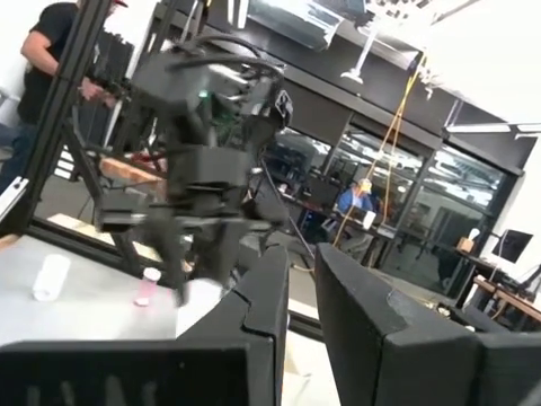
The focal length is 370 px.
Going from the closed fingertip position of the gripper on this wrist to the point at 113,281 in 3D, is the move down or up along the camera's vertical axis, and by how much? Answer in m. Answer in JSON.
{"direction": "down", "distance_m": 0.124}

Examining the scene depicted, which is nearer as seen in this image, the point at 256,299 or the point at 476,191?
the point at 256,299

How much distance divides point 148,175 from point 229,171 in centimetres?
146.3

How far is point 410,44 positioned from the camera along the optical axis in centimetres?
406.9

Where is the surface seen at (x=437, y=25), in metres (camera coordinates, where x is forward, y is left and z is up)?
(3.606, -1.685, 1.786)

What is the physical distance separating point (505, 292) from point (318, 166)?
7.912 ft

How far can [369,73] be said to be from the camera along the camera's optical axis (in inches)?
180.77

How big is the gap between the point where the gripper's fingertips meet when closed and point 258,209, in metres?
0.271

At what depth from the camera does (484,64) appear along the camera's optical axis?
12.832ft

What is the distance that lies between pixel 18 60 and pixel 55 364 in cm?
376.3

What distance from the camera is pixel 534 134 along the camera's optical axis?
4865mm

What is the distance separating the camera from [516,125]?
478.1 cm

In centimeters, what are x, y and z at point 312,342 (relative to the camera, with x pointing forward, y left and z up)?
(75.6, -8.8, -28.8)

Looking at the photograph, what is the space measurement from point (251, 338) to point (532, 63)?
4596 millimetres

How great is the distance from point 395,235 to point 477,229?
986mm

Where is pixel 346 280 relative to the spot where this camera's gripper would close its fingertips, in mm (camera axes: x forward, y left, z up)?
(-30, -5, 1)

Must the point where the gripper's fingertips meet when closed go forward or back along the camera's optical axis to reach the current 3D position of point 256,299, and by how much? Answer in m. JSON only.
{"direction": "back", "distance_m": 0.038}

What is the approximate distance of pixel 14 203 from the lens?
64.0cm

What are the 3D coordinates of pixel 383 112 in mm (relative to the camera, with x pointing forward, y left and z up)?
(4686, -1466, 1175)

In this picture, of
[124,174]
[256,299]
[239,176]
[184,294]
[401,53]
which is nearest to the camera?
[256,299]

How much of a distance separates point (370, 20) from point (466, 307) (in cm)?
304.1

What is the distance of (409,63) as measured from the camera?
4.597 meters

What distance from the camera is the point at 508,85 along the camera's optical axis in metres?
4.097

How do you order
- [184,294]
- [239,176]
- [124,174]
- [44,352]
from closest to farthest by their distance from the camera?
1. [44,352]
2. [184,294]
3. [239,176]
4. [124,174]

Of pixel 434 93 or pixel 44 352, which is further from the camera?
pixel 434 93

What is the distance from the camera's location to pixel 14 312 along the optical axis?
47.9cm
